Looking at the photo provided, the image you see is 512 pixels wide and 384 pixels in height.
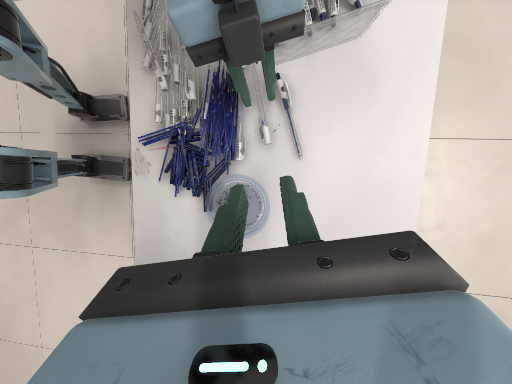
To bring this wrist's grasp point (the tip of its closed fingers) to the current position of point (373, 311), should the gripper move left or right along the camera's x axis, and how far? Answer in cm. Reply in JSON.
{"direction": "right", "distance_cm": 2.0}

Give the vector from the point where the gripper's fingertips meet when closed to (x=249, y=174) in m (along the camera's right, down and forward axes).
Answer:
(-0.018, -0.029, 0.166)

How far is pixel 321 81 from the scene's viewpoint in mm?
288

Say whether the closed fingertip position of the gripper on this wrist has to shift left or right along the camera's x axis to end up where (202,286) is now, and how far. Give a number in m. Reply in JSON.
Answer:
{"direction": "left", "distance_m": 0.023}

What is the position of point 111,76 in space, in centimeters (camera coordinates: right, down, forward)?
(-54.6, -43.6, 69.1)

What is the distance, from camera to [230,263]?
64 mm

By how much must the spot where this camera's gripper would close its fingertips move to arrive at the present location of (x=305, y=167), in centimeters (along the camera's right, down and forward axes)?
(7.6, -4.0, 15.2)

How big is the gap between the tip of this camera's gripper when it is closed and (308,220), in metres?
0.065

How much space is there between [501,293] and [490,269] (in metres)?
0.089

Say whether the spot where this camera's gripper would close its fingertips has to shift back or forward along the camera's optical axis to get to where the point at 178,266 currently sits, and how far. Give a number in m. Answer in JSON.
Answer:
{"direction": "back", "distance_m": 0.085}

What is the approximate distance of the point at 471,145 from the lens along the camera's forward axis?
1.847ft

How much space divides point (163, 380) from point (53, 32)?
1202 mm

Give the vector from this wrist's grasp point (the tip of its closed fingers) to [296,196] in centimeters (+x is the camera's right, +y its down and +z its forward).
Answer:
(1.9, 0.4, -3.9)

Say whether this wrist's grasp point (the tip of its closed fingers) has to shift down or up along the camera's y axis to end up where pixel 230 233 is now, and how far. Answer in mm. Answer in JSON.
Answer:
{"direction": "down", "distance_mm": 23}

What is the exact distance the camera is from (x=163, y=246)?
1.162 feet

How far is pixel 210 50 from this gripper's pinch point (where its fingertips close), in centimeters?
14.4

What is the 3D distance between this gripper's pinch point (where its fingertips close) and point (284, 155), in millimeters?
171

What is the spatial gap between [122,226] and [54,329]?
2.113 feet

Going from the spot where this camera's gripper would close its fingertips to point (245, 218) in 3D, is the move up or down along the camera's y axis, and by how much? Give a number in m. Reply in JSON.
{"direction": "down", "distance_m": 0.021}

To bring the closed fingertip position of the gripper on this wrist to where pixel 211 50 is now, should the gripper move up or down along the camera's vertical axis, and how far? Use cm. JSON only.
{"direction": "up", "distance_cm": 13.4}
